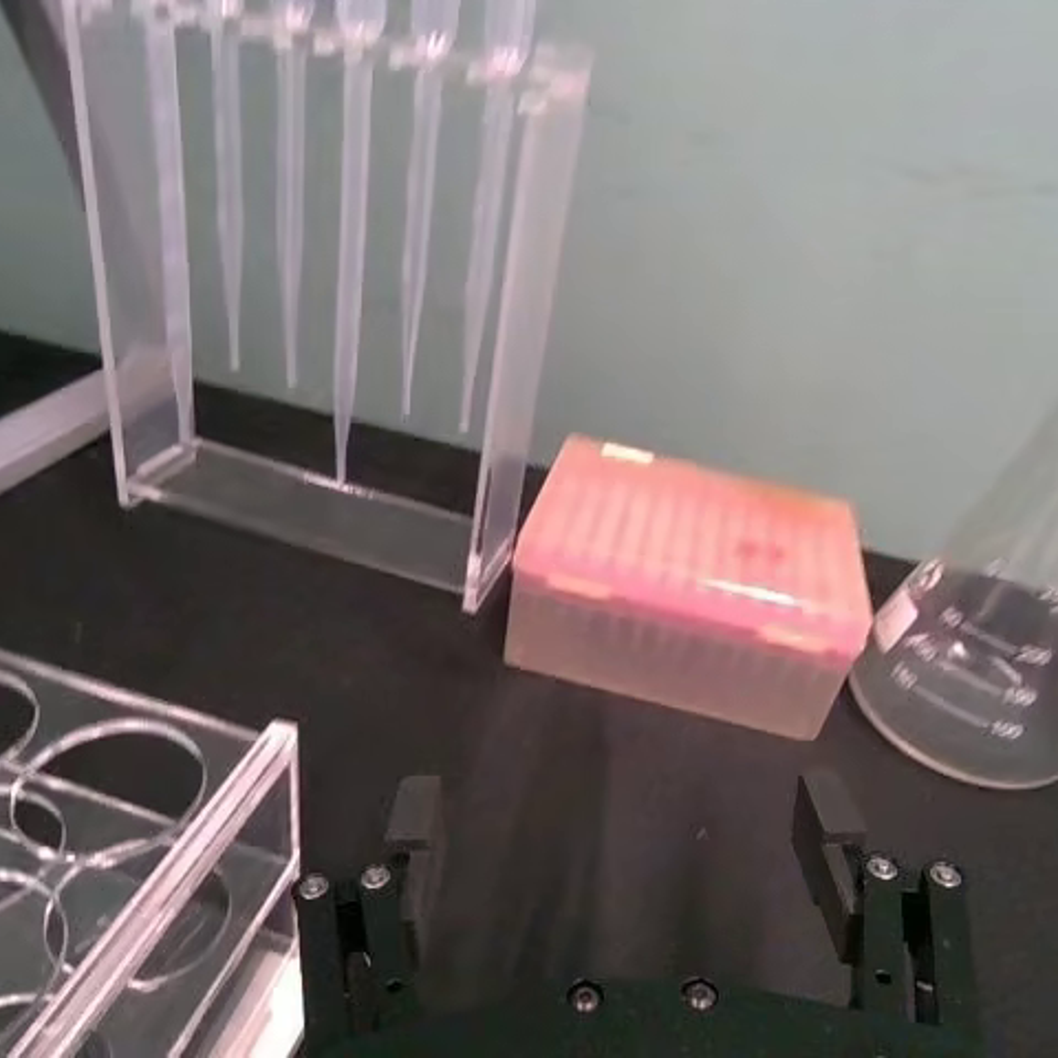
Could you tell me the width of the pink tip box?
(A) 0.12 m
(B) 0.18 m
A
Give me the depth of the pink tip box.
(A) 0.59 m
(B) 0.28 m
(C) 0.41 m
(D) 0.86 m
B
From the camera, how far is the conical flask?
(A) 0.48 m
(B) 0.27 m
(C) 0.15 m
B
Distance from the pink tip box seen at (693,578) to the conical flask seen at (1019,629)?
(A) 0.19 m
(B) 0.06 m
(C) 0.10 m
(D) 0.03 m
C
